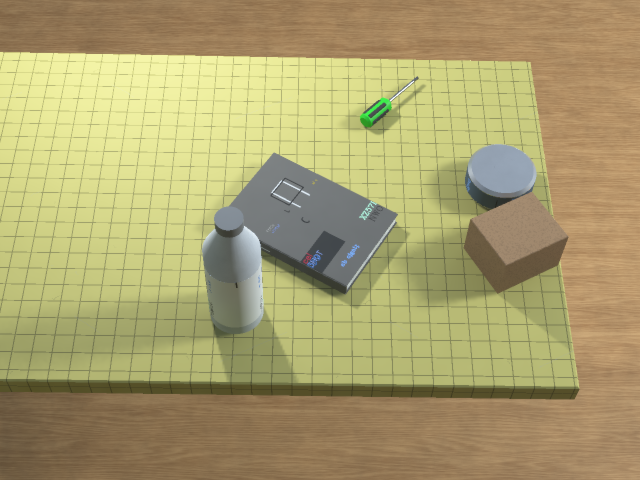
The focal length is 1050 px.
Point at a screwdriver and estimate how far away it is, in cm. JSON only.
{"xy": [380, 108], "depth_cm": 137.6}
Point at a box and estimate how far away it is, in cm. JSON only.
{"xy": [515, 242], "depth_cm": 120.9}
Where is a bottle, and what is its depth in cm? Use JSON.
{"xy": [233, 273], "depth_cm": 109.9}
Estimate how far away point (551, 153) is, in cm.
222.4
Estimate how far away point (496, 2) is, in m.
2.484
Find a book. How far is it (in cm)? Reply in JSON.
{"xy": [313, 222], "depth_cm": 127.3}
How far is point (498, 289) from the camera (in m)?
1.233
